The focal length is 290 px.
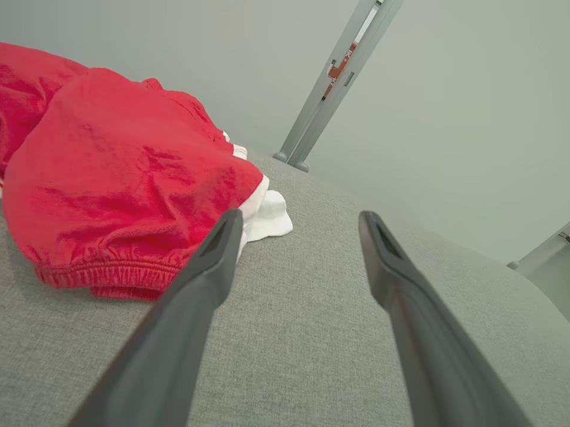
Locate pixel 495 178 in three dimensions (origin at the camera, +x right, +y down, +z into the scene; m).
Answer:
(0.632, -0.104, 0.838)

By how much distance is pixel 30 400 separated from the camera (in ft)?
0.46

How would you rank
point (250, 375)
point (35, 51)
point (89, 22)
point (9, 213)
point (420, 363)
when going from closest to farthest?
point (420, 363)
point (9, 213)
point (250, 375)
point (35, 51)
point (89, 22)

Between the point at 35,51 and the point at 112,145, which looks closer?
the point at 112,145

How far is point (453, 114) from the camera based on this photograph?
717 millimetres

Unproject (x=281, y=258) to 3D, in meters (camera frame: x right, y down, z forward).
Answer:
(-0.003, 0.042, 0.278)

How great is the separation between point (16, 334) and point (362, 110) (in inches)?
28.81

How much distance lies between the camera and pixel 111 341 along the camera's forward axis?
0.561 ft

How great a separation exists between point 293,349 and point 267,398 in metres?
0.04

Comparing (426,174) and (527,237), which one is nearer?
(426,174)

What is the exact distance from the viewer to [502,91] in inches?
26.85

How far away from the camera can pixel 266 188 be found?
0.25 meters

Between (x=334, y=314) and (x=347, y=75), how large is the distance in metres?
0.59

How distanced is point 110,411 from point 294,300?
8.10 inches

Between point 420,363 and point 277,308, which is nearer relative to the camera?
point 420,363

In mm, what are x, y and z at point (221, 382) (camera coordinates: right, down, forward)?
(-39, 106, 182)

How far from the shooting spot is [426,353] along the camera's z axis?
6.1cm

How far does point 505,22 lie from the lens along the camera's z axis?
0.59 m

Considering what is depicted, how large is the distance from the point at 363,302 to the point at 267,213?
0.13 m

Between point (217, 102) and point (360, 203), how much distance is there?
44.9cm

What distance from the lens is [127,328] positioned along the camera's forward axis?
0.18 metres

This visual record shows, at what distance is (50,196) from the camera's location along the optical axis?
166 mm

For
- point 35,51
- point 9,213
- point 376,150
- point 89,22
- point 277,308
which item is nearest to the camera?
point 9,213
